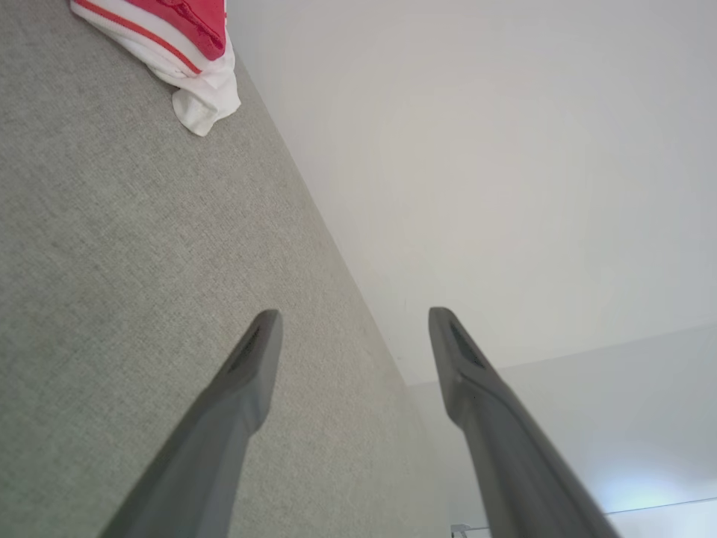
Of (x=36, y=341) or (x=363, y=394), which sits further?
(x=363, y=394)

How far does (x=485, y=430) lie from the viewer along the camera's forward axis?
67 millimetres

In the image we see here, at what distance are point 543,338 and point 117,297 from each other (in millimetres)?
748

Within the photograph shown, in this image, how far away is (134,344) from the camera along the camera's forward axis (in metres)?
0.154

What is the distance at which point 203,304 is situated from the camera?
0.193 m

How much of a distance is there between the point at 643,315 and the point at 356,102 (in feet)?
2.054

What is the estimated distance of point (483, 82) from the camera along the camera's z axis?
0.472m

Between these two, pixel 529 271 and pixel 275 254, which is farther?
pixel 529 271

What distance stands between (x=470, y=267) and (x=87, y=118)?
59.3 cm

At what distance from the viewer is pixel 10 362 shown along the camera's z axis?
4.56 inches

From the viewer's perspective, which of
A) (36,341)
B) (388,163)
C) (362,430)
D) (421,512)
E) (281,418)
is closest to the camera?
(36,341)

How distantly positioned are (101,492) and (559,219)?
624 mm

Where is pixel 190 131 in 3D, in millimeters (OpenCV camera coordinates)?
(-103, -84, 220)

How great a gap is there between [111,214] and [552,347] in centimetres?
78.4

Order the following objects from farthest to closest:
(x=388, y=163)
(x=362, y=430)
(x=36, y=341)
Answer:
(x=388, y=163) > (x=362, y=430) > (x=36, y=341)

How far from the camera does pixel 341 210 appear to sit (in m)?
0.609

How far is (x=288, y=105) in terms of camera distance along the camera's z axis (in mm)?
511

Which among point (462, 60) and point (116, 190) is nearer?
point (116, 190)

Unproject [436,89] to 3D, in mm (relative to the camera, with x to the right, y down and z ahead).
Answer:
(105, -243, 484)

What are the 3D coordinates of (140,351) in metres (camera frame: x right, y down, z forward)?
(-0.093, 0.035, 0.156)

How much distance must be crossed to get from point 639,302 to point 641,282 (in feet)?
0.139

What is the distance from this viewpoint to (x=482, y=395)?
7.0 cm

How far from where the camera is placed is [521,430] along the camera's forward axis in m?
0.063
